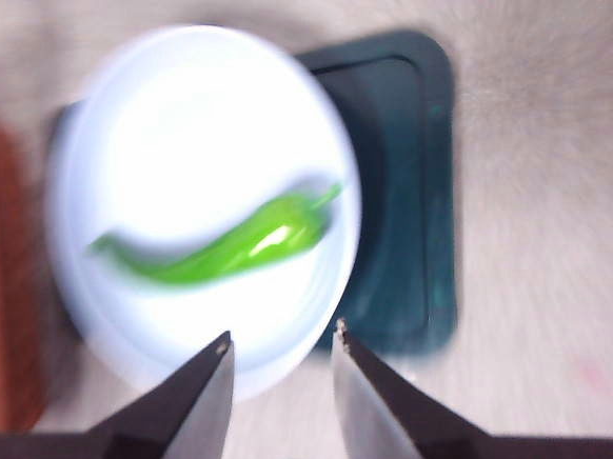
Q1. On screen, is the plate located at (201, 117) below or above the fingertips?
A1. Above

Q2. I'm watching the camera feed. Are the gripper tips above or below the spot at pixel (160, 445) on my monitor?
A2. Above

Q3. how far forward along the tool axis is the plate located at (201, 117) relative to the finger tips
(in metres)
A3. 0.176 m

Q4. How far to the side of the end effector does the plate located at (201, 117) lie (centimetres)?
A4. Left by 4.8 cm

